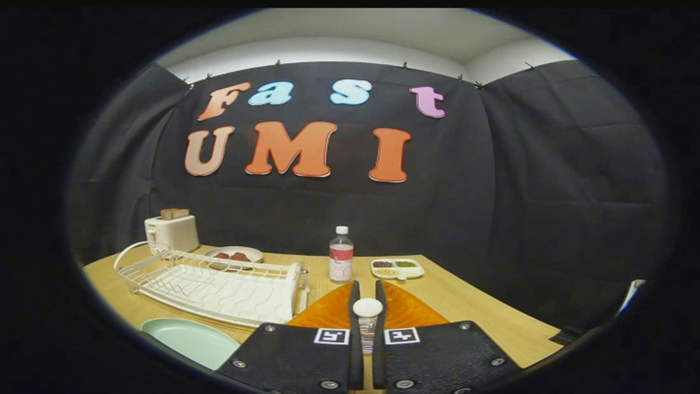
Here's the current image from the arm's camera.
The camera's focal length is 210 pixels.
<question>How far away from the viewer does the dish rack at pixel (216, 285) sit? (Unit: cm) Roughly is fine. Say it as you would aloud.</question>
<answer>Forty centimetres.</answer>
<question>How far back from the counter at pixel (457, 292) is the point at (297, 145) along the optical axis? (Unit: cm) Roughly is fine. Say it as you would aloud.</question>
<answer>Thirty-six centimetres.</answer>
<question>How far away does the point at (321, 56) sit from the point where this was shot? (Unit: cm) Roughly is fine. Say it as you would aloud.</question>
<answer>Eighty-six centimetres.</answer>
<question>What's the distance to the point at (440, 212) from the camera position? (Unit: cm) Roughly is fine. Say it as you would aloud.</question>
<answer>Eighty-two centimetres.</answer>
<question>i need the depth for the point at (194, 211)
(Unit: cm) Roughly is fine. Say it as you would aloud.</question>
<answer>Seventy-seven centimetres.</answer>
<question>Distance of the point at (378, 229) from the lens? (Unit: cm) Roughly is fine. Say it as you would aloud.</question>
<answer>Eighty-two centimetres.</answer>
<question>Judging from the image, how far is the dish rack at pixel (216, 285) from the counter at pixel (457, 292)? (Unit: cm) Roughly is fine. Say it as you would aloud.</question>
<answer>Sixty-four centimetres.</answer>
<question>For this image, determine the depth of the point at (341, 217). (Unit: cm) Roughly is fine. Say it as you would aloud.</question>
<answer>Eighty-one centimetres.</answer>
